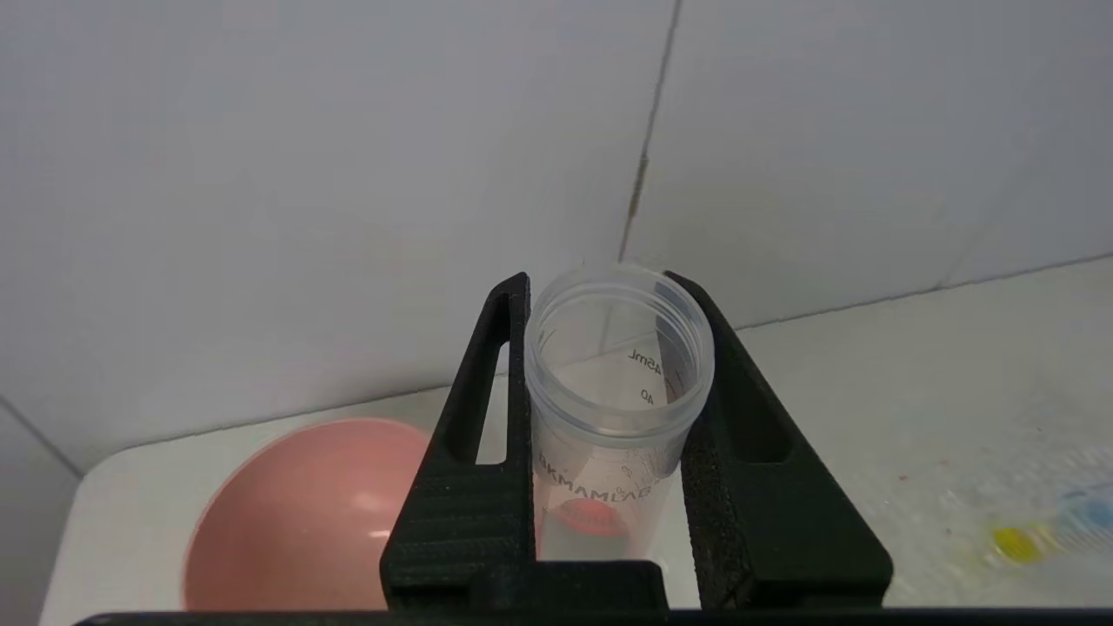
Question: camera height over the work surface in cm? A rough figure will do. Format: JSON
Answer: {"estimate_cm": 38}

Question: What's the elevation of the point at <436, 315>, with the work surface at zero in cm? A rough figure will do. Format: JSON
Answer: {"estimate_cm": 8}

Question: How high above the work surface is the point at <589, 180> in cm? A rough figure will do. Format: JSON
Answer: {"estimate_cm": 18}

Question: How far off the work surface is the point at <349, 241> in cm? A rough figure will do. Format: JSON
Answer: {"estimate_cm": 16}

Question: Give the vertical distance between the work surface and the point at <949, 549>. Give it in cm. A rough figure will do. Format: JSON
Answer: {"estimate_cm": 0}

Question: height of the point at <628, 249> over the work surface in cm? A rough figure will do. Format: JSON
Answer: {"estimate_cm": 12}

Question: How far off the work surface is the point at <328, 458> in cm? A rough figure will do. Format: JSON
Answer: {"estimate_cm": 5}

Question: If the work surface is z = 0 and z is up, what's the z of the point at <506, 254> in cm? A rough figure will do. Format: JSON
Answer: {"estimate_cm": 13}

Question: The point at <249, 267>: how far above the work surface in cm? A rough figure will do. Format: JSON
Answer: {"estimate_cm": 15}

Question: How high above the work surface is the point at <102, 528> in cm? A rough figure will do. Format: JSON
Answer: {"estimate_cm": 0}

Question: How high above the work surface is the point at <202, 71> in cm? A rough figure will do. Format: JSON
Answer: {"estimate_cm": 27}

